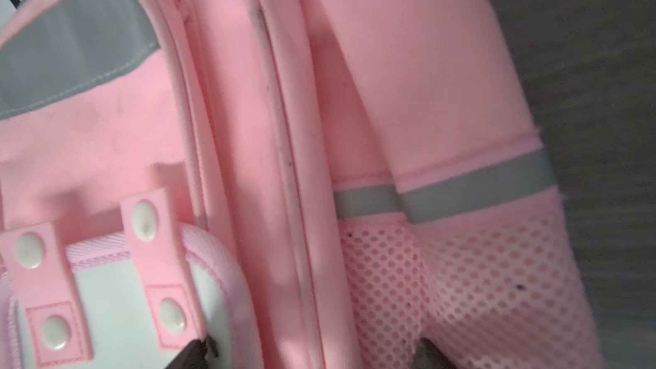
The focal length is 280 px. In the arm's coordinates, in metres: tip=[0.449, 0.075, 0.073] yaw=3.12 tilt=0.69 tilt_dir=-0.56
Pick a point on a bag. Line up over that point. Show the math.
Bag: at (235, 147)
Spot straight below the gripper: (310, 351)
Offset right in the picture ~ -0.025 m
Offset up in the picture ~ 0.063 m
Picture right, in the arm's axes = (cos(yaw), sin(yaw)) = (cos(3.12), sin(3.12)) = (-1.000, 0.022)
Picture up, in the arm's axes = (-sin(yaw), cos(yaw)) = (-0.022, -1.000)
Move = offset right * picture right + offset up * picture up = -0.025 * (-1.000, 0.022) + 0.063 * (-0.022, -1.000) = (0.024, -0.064) m
Goal = tip + move = (0.449, 0.075) + (0.024, -0.064) = (0.473, 0.011) m
Length of the move = sqrt(0.024**2 + (-0.064)**2) = 0.068 m
Already lined up (within 0.02 m)? 0.068 >= 0.02, so no
